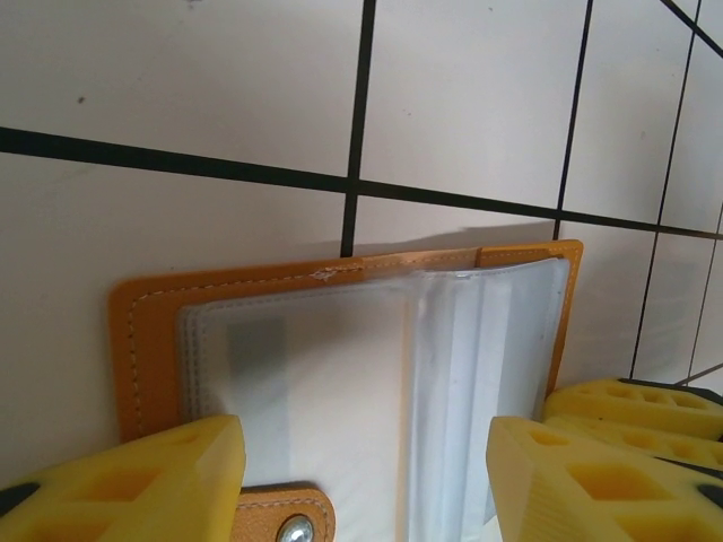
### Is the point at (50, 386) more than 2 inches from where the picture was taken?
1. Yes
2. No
1

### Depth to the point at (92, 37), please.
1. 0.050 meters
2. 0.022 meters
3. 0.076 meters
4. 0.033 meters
3

